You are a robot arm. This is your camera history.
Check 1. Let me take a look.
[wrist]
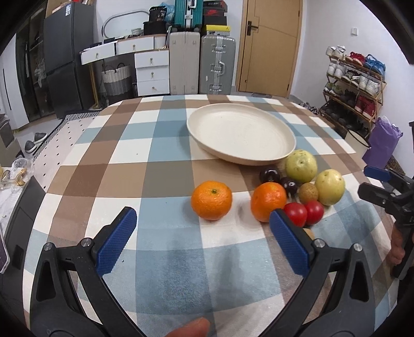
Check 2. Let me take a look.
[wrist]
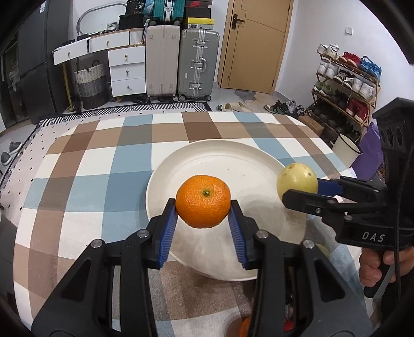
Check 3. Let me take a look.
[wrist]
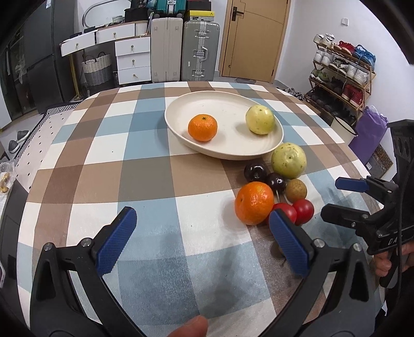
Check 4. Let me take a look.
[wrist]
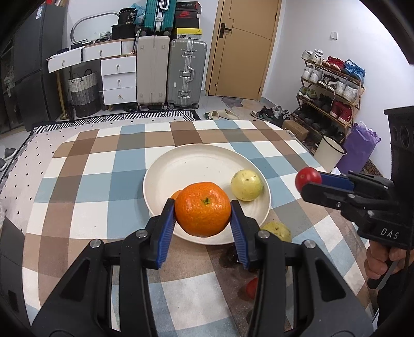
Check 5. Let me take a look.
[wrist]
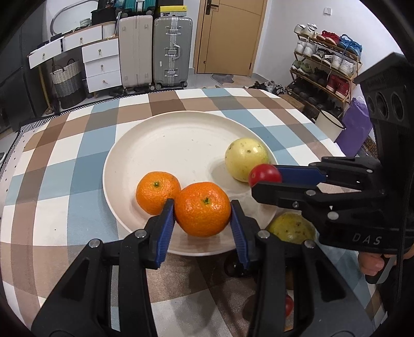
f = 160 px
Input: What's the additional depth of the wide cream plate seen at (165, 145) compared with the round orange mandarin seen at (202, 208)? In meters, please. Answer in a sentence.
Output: Along the optical axis, the wide cream plate seen at (165, 145) lies beyond the round orange mandarin seen at (202, 208) by 0.11 m.
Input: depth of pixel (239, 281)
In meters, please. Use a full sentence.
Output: The distance between the camera and pixel (239, 281) comes out to 0.11 m.
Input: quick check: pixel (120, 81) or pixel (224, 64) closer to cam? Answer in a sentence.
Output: Out of pixel (120, 81) and pixel (224, 64), closest to the camera is pixel (120, 81).
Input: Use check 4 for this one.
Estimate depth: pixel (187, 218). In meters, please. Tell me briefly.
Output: Pixel (187, 218) appears at a camera distance of 0.10 m.
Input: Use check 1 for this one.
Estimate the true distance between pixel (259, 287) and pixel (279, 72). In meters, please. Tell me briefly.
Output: The distance from pixel (259, 287) to pixel (279, 72) is 2.67 m.
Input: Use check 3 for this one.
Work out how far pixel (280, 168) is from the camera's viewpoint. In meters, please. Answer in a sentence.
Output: From where the picture was taken, pixel (280, 168) is about 0.17 m away.
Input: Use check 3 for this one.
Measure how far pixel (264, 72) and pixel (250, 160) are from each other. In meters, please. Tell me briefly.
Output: The distance from pixel (264, 72) to pixel (250, 160) is 2.57 m.
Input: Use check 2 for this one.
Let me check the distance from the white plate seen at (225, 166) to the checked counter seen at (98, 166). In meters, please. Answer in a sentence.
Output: The direct distance between the white plate seen at (225, 166) and the checked counter seen at (98, 166) works out to 0.20 m.
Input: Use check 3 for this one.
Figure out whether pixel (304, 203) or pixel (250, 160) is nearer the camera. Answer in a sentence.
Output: When pixel (250, 160) and pixel (304, 203) are compared by distance to the camera, the closer is pixel (304, 203).
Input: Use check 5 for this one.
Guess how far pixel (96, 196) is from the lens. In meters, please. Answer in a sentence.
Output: Relative to the camera, pixel (96, 196) sits at a depth of 0.15 m.
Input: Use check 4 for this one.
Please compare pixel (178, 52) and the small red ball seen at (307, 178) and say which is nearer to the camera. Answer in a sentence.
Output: In the depth comparison of pixel (178, 52) and the small red ball seen at (307, 178), the closer one is the small red ball seen at (307, 178).
